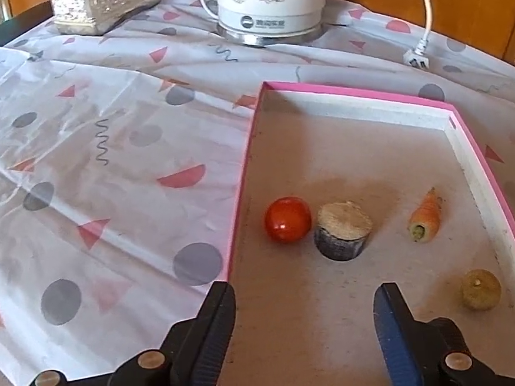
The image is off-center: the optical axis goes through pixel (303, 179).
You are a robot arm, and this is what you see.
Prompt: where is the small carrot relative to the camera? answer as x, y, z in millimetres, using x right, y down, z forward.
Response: (80, 16, 229)

